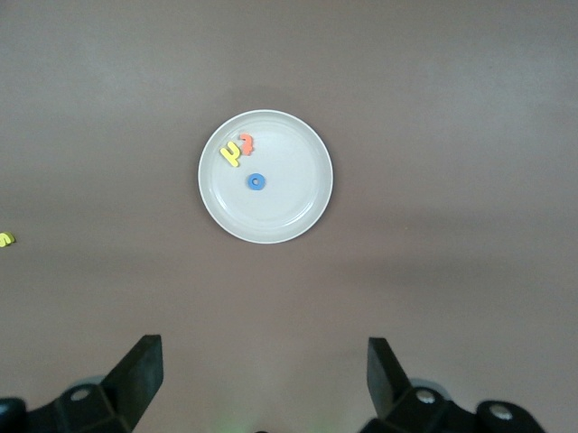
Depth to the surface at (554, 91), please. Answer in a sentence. From the viewpoint of this photo, the surface at (554, 91) is 51.3 cm away.
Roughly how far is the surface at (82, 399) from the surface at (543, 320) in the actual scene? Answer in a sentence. The distance separating the surface at (82, 399) and the surface at (543, 320) is roughly 71.4 cm.
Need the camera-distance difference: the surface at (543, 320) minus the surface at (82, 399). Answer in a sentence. Behind the surface at (82, 399), at a greater camera distance, sits the surface at (543, 320), by 49.6 cm.
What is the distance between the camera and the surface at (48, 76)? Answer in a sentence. Looking through the camera, the surface at (48, 76) is about 50.1 cm away.
